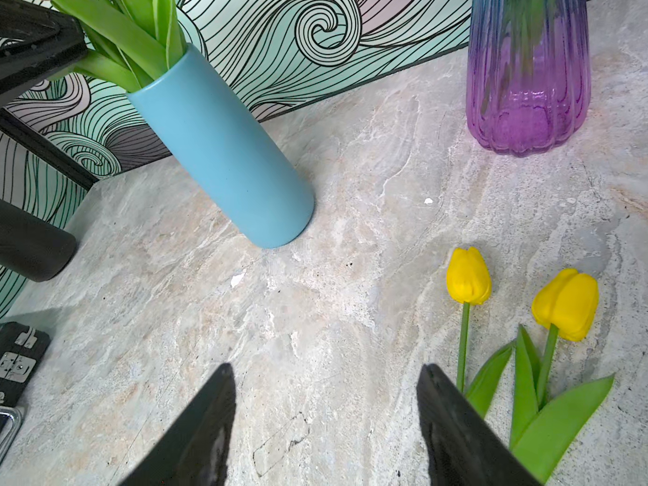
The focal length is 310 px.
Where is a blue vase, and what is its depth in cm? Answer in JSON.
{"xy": [203, 123], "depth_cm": 28.4}
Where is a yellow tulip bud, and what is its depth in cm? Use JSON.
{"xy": [564, 306], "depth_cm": 21.8}
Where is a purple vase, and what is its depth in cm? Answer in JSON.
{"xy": [530, 66], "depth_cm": 26.4}
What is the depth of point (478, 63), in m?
0.303
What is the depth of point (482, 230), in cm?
30.7
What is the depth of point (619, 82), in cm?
33.7
